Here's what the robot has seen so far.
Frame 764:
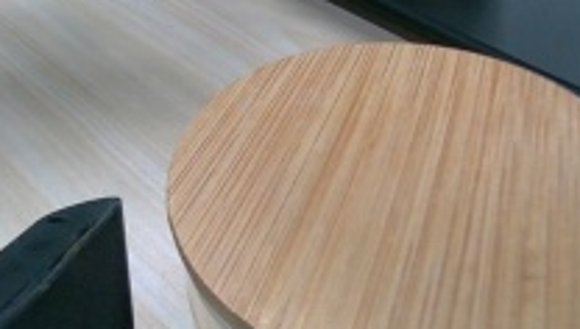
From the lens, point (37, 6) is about 361 mm away.
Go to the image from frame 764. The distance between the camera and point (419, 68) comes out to 128 mm.
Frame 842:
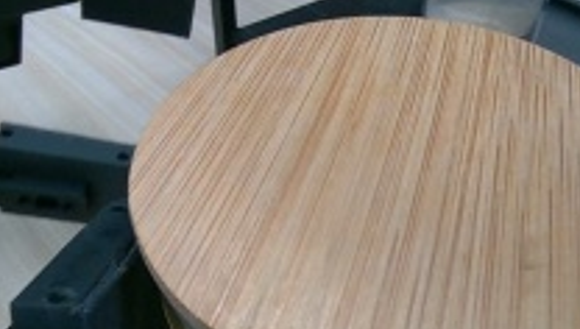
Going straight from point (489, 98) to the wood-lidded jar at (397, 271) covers 36 mm.
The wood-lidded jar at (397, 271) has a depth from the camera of 65 mm.
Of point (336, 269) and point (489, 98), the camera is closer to point (336, 269).
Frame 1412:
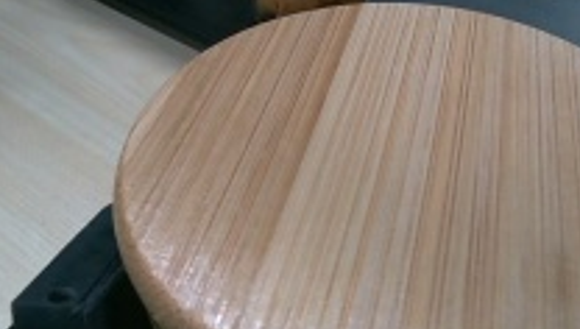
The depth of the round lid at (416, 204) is 69 mm.
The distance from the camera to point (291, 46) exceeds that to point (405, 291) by 33 mm.
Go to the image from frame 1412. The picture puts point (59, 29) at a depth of 406 mm.
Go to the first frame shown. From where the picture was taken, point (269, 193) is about 100 mm away.
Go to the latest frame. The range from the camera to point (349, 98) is 84 mm.
